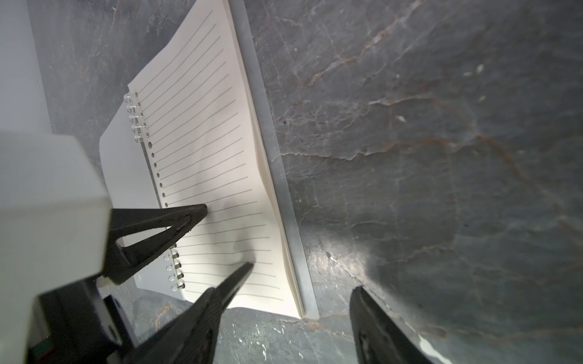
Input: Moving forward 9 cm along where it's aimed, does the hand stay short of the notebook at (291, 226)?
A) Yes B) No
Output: B
